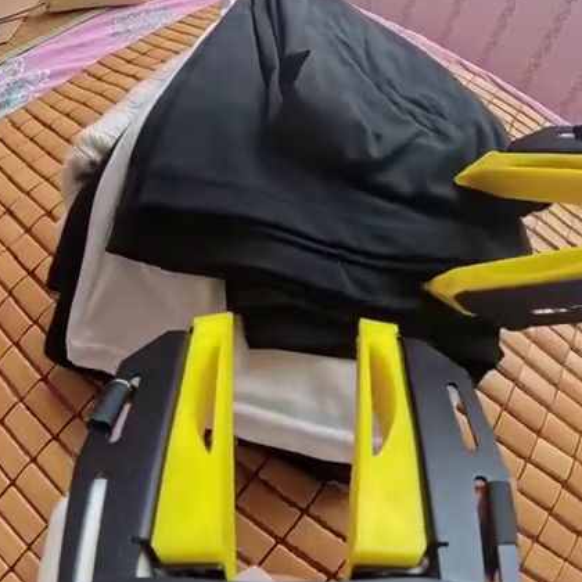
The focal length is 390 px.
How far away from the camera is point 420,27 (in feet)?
3.873

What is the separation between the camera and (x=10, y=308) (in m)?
0.338

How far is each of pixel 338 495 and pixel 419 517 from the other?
0.246m

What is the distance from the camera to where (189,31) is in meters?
0.617

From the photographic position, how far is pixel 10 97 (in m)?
0.503

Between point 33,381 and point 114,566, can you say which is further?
point 33,381

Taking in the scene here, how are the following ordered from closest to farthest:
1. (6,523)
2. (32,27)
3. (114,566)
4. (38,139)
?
1. (114,566)
2. (6,523)
3. (38,139)
4. (32,27)

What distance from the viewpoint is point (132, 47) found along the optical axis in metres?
0.580

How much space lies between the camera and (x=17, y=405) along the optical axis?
0.295 meters

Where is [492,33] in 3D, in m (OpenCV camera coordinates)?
(0.655, -0.857, 1.030)

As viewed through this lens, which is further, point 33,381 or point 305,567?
point 33,381

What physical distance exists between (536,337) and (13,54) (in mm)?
984

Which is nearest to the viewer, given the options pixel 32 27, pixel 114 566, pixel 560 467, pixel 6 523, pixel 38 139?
pixel 114 566

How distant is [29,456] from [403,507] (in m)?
0.341

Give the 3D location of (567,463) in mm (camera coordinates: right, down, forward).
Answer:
(280, 170, 311)

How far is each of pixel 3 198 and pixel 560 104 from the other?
1490mm

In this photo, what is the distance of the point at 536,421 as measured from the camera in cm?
33.0

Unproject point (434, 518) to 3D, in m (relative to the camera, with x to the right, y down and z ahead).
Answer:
(0.027, 0.043, 0.063)

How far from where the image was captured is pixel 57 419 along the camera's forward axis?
294mm

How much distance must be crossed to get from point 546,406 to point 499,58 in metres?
1.250

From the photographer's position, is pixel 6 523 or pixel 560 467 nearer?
pixel 6 523

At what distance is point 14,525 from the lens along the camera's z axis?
244mm

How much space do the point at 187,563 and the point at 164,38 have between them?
76.9 centimetres
